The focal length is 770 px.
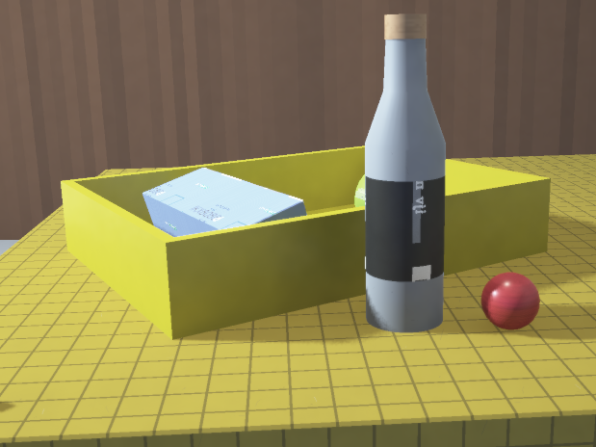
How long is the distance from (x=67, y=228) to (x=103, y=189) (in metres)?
0.055

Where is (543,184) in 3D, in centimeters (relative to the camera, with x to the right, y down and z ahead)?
(24.1, -3.8, 74.9)

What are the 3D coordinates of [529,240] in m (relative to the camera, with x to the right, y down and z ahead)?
(0.228, 0.017, 0.754)

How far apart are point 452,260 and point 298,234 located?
0.557 ft

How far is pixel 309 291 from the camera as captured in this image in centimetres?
63.1

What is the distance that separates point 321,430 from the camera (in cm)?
44.6

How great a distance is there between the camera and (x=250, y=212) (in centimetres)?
65.2

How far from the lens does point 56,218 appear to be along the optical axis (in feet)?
3.202

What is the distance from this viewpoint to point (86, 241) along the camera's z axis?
75.4cm

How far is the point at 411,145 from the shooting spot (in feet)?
1.778

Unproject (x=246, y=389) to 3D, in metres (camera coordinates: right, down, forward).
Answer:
(-0.032, 0.106, 0.492)

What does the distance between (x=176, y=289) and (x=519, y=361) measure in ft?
0.816

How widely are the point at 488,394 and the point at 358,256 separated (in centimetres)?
20.3

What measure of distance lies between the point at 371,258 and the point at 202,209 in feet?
0.607

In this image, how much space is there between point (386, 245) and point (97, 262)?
0.992 ft

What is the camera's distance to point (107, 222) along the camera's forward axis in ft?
2.232

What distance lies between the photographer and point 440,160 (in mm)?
555

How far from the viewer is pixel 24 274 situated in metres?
0.748
